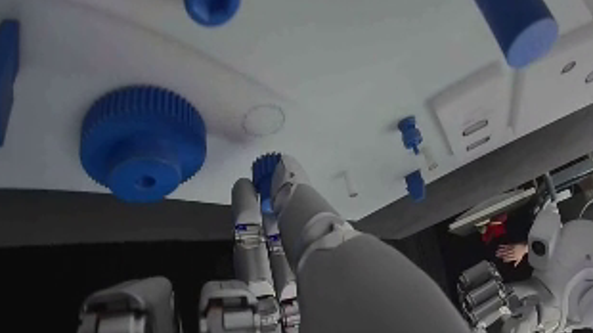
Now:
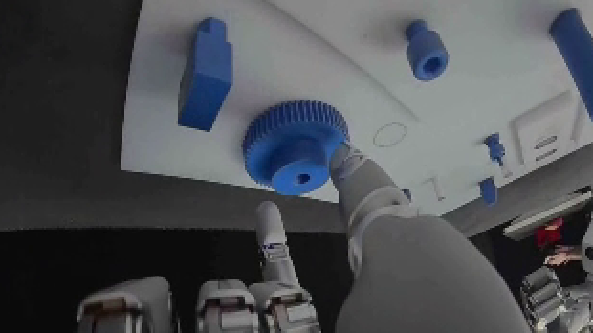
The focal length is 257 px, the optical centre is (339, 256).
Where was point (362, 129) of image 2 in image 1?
[222, 115]
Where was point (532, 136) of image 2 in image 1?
[457, 119]
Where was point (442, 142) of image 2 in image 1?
[338, 128]
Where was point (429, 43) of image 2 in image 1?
out of view
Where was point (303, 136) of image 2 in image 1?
[133, 132]
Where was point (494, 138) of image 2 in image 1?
[409, 122]
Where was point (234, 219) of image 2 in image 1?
[119, 229]
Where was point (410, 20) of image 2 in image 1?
out of view
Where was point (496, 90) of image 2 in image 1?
[384, 49]
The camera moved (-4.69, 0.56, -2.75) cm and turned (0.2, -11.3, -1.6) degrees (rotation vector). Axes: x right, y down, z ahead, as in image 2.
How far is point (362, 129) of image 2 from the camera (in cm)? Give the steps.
Match in image 1: (222, 115)
Lens distortion: too large to triangulate
Depth ≈ 14.6 cm
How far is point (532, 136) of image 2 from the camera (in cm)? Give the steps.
Match in image 1: (457, 119)
Lens distortion: too large to triangulate
Depth ≈ 17.6 cm
